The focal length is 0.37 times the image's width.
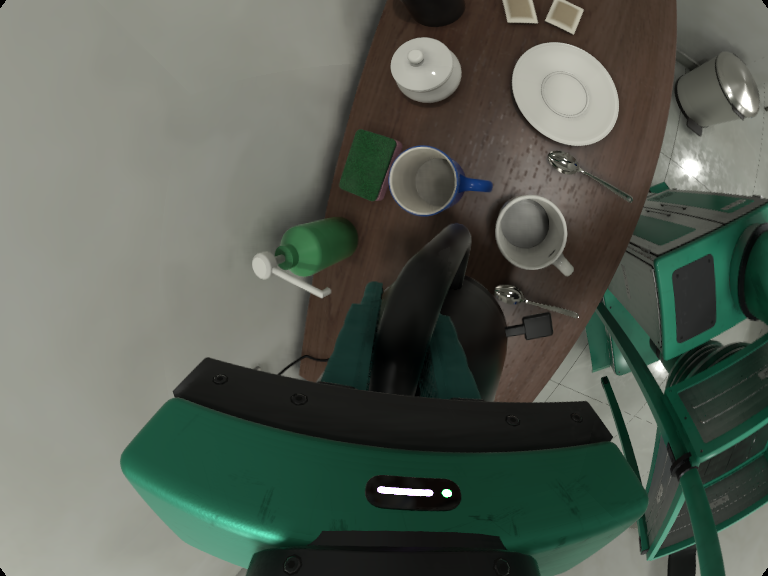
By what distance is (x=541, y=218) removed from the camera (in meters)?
0.333

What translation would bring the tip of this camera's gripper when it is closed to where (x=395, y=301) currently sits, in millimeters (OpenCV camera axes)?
(-6, -3, -89)

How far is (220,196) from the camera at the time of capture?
26.9 cm

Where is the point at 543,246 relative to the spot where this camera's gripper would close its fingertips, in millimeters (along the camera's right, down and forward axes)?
(192, -62, 115)

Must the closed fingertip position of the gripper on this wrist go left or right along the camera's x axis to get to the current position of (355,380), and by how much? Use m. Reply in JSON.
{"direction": "left", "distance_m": 0.020}

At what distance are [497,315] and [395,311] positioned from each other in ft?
0.570

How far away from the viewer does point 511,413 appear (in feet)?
0.234

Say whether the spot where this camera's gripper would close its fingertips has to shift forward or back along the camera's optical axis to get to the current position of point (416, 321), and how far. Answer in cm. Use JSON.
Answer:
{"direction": "back", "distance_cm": 9.3}

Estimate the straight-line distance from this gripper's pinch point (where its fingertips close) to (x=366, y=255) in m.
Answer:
0.265

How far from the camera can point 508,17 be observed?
243 millimetres

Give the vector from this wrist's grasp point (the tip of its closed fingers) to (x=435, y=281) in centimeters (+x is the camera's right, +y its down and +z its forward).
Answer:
(1.2, -1.2, -8.7)

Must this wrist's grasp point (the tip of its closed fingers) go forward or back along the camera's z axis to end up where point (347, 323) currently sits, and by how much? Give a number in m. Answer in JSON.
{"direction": "back", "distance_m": 0.071}

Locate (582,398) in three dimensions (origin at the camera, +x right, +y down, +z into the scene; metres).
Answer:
(1.042, 0.580, 1.174)

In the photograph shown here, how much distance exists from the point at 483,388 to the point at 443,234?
108mm

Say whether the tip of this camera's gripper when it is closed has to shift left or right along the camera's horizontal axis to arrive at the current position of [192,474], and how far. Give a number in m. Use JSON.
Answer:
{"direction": "left", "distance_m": 0.048}

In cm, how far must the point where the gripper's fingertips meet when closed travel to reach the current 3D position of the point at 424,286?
9.0

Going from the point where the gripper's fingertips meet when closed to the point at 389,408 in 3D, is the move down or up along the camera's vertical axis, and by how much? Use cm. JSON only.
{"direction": "down", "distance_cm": 2.2}

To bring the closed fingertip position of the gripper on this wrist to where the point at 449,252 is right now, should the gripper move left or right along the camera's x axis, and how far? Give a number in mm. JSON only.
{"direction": "right", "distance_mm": 23}

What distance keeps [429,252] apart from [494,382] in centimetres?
13.2

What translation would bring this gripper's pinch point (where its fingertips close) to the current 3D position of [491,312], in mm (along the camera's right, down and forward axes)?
(88, 13, 42)
